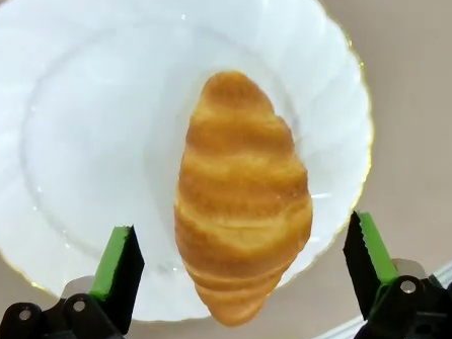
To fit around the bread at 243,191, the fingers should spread six centimetres.
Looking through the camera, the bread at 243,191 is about fifteen centimetres away.
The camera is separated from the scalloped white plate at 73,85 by sixteen centimetres.
